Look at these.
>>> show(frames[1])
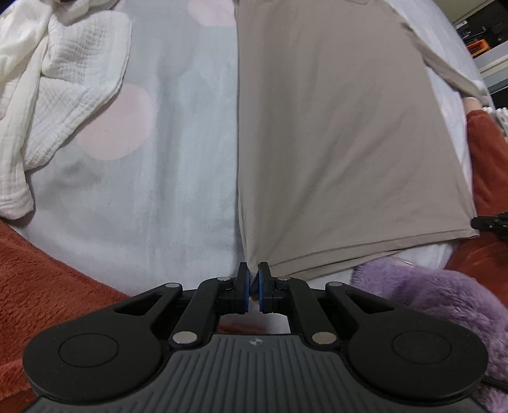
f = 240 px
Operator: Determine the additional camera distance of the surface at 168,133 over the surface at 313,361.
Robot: Around 0.12 m
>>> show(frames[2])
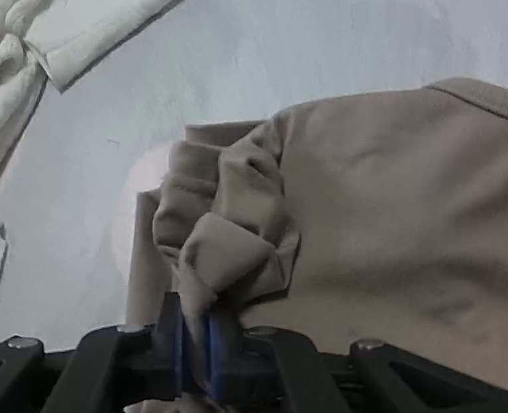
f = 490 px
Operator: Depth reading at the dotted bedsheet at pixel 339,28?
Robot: Around 0.20 m
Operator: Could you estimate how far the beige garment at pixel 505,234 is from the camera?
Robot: Around 0.12 m
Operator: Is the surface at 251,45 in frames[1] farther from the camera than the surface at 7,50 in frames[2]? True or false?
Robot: False
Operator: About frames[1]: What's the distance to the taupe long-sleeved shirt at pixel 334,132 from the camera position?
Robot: Around 0.21 m
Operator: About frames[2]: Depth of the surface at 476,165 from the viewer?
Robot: Around 0.12 m
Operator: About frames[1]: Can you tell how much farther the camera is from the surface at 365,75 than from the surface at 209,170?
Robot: Around 0.06 m
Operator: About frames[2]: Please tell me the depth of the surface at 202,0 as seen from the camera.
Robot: Around 0.24 m
